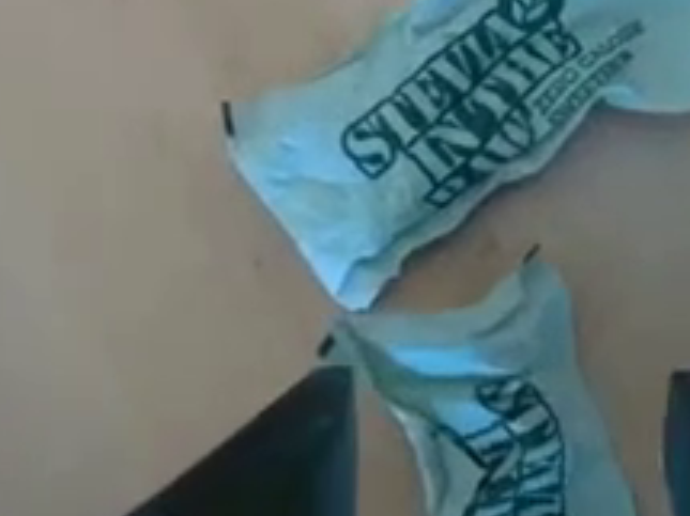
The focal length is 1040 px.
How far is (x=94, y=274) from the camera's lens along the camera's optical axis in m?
0.13

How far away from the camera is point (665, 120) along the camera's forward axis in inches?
4.78

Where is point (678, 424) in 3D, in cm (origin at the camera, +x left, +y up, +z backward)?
(-3.3, -1.6, -10.1)

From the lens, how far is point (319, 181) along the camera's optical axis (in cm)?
12.2

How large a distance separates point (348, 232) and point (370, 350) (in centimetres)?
1.4

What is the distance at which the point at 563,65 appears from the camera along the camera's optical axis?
118mm

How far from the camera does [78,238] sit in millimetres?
133

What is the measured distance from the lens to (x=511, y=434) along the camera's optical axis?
11.8 cm

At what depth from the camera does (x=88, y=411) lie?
0.13 metres

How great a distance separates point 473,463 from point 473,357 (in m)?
0.01

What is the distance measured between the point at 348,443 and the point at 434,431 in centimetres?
2.7

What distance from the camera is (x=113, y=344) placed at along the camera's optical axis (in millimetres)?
131

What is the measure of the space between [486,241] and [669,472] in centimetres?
3.4

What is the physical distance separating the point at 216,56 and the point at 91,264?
3.0 centimetres

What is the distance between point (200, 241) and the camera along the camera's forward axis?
130 mm

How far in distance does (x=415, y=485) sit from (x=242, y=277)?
0.03 meters

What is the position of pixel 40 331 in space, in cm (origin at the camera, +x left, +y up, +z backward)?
(3.8, -0.9, -13.2)

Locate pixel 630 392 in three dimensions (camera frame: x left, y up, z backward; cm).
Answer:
(-3.3, -1.6, -12.0)
